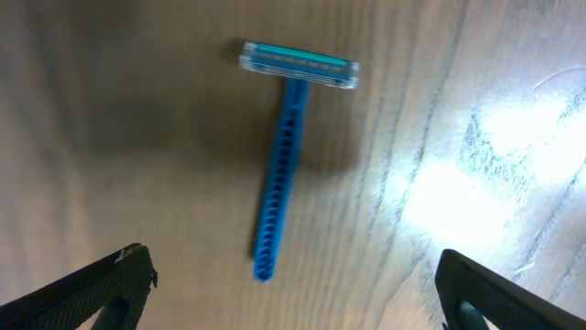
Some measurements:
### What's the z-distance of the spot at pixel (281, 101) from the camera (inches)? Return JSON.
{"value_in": 5.3}

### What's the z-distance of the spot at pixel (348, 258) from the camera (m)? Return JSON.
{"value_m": 0.157}

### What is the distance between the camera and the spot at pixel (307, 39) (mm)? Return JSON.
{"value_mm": 126}

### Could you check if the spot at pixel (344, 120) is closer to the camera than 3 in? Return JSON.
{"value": false}

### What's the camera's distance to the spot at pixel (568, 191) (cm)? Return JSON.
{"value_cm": 13.7}

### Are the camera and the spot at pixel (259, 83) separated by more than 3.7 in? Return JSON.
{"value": true}

